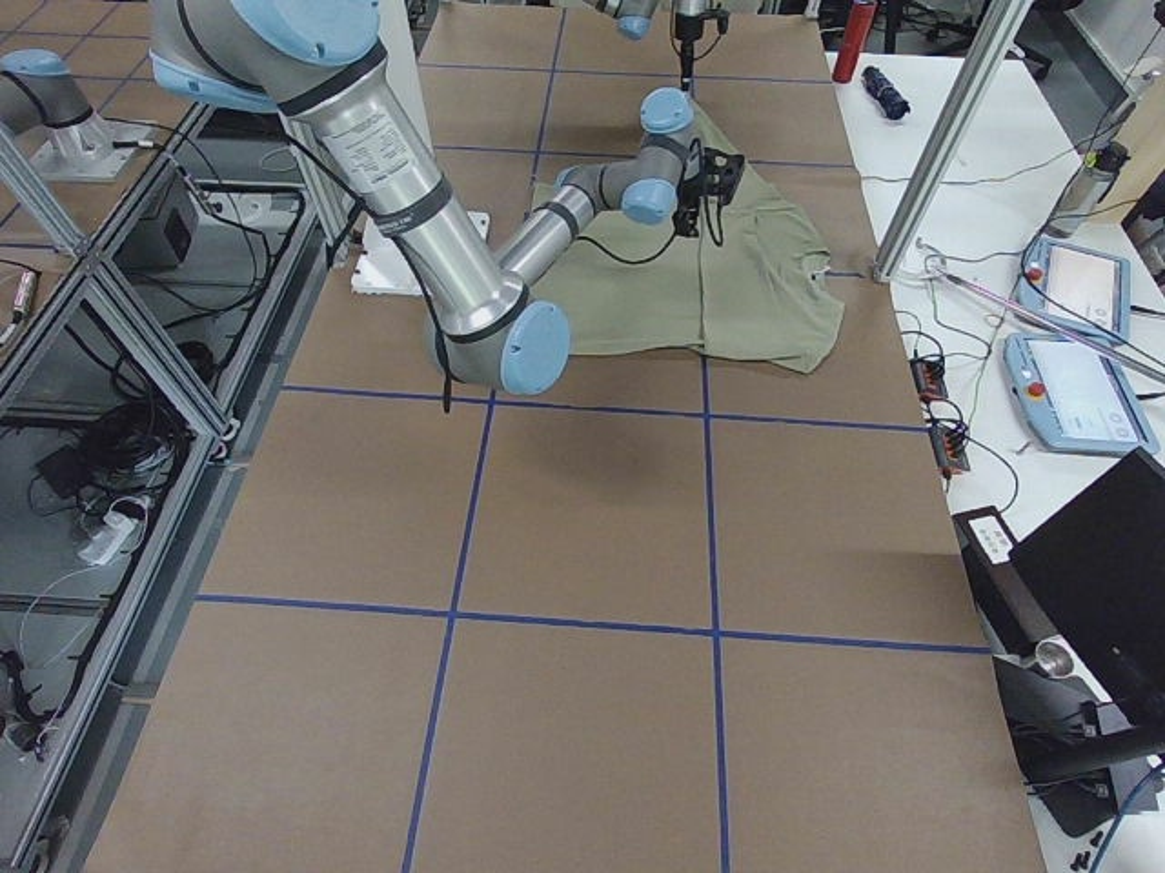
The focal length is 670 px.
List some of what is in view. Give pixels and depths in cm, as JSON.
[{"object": "aluminium frame rack", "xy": [135, 393], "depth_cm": 209.7}, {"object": "red bottle", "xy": [856, 30], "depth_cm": 197.5}, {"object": "black monitor", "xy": [1098, 570], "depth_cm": 86.5}, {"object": "orange black electronics board", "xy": [929, 377], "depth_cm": 137.4}, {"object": "grey water bottle", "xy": [1100, 168], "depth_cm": 155.5}, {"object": "black control box", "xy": [162, 233], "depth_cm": 238.9}]
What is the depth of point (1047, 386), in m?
1.360
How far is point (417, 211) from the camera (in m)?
0.693
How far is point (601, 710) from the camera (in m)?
0.946
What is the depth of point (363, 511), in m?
1.122
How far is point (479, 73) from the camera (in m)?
1.948
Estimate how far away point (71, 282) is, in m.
1.493
